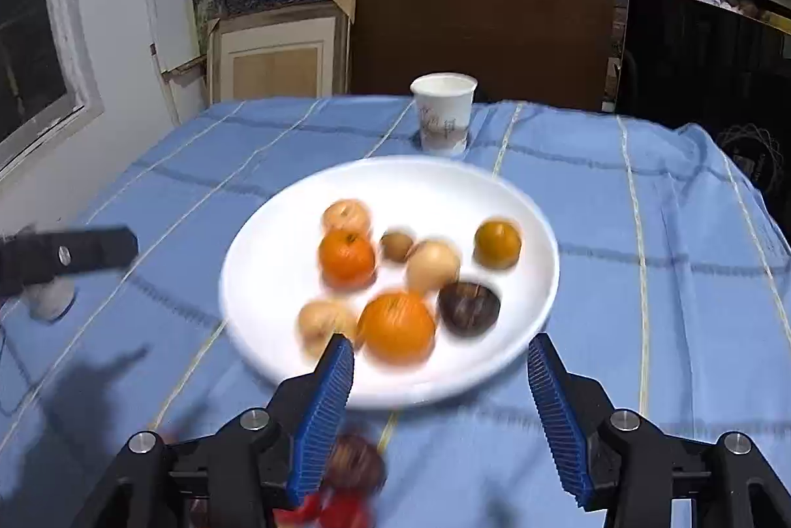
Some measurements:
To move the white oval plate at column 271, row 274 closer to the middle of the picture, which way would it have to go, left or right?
right

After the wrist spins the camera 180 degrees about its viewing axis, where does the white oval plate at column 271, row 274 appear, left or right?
right

